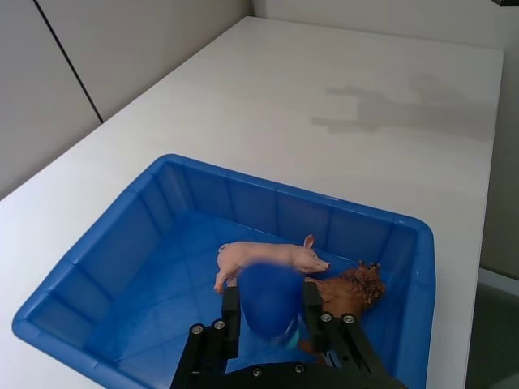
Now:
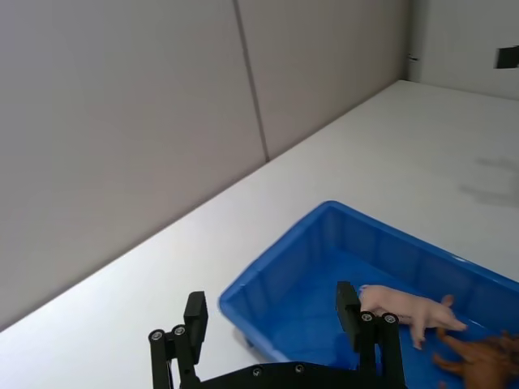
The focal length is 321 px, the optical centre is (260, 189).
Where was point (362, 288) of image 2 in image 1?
[220, 250]
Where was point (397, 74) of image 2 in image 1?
[243, 10]
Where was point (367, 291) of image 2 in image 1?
[225, 251]
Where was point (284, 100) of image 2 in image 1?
[104, 40]
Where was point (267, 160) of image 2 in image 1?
[101, 120]
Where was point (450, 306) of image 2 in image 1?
[311, 247]
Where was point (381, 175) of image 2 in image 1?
[234, 119]
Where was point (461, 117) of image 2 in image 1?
[307, 52]
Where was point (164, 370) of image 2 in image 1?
on the gripper
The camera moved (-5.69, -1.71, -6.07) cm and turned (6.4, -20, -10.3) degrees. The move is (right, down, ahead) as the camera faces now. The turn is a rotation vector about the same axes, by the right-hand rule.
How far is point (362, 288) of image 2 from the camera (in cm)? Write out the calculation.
Same point in image 1: (220, 250)
Lens distortion: small
Corrected for the turn = (220, 250) rotated by (-6.4, 20, 10.3) degrees = (319, 291)
Parallax in x = 319 - 362 = -43 px
Pixels from centre = 319 - 260 = 59 px
Depth = (focal length * move right - pixels from centre * move ahead) / parallax = (321 * (-5.69) - 59 * (-6.07)) / (-43) = (-1826.49 - (-358.13)) / (-43) = -1468.36 / (-43) = 34.1 cm
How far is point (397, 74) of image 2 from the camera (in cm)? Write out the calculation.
Same point in image 1: (243, 10)
Lens distortion: small
Corrected for the turn = (243, 10) rotated by (-6.4, 20, 10.3) degrees = (385, 56)
Parallax in y = 56 - 74 = -18 px
Pixels from centre = 56 - 189 = -133 px
Depth = (focal length * move down - pixels from centre * move ahead) / parallax = (321 * (-1.71) - (-133) * (-6.07)) / (-18) = (-548.91 - 807.31) / (-18) = -1356.22 / (-18) = 75.3 cm
